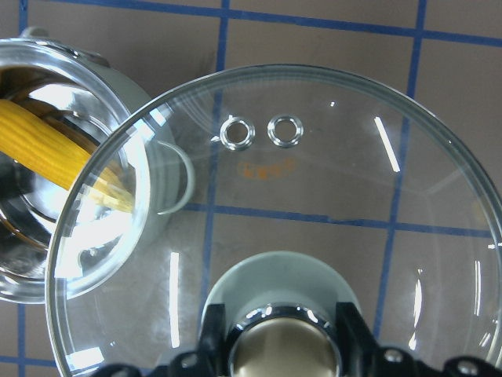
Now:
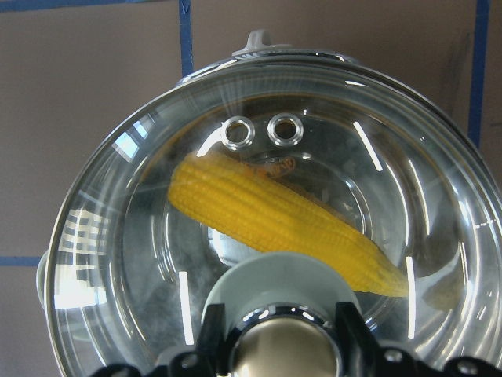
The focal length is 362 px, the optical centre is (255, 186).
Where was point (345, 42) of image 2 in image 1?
[135, 45]
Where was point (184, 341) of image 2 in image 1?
out of view
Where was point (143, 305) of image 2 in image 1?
out of view
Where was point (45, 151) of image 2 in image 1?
out of view
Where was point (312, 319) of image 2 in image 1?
moved
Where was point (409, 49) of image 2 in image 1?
[175, 56]
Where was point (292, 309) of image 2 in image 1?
moved
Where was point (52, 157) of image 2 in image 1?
out of view
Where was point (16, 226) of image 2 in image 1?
out of view
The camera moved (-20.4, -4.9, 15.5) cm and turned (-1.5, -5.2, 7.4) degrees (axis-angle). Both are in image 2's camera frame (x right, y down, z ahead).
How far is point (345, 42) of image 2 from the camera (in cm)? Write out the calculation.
Same point in image 1: (135, 45)
Lens distortion: small
Corrected for the turn = (135, 45) rotated by (1.5, 5.2, -7.4) degrees = (152, 52)
Disparity in x = 152 − 345 = -193 px
Pixels from centre = 152 − 255 = -103 px
Depth = (focal length × move right − pixels from centre × move ahead) ÷ disparity = (362 × (-20.4) − (-103) × 15.5) ÷ (-193) = (-7384.8 − (-1596.5)) ÷ (-193) = -5788.3 ÷ (-193) = 30.0 cm
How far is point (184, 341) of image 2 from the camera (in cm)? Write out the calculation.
Same point in image 1: out of view, so can't triangulate
Depth by eye ≈ 26.1 cm
